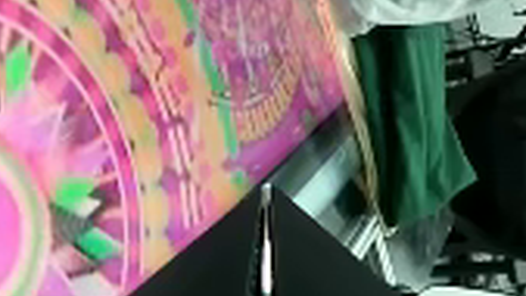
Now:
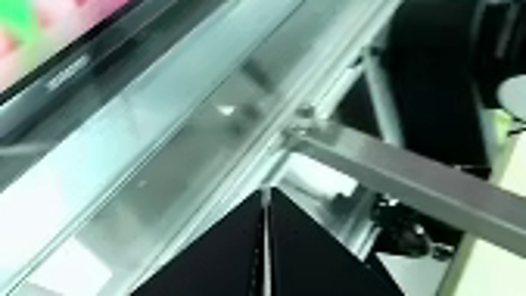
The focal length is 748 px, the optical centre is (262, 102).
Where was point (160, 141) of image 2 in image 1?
out of view
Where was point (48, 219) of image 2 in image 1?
out of view
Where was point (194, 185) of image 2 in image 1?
out of view
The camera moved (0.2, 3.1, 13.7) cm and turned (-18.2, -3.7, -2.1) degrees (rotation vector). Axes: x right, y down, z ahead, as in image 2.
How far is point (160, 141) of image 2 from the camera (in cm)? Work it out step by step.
In image 1: out of view, so can't triangulate
Depth ≈ 40.3 cm
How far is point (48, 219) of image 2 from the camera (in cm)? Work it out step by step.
In image 1: out of view, so can't triangulate
Depth ≈ 34.2 cm
